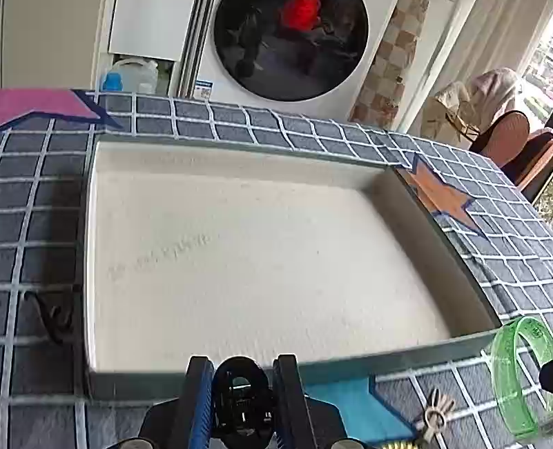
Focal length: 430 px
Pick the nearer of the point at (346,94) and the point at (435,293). The point at (435,293).
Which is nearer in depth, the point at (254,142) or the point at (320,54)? The point at (254,142).
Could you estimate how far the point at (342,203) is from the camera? 412 mm.
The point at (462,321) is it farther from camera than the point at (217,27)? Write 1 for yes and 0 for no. 0
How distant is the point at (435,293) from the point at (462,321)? 36 mm.
